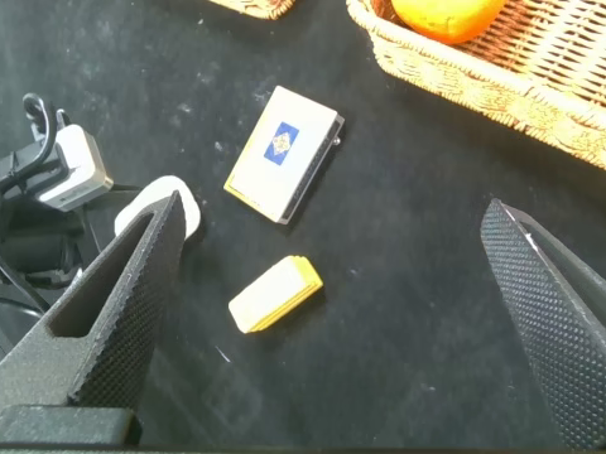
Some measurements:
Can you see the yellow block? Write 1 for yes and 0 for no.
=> 1
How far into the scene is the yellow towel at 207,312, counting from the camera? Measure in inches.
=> No yellow towel in view.
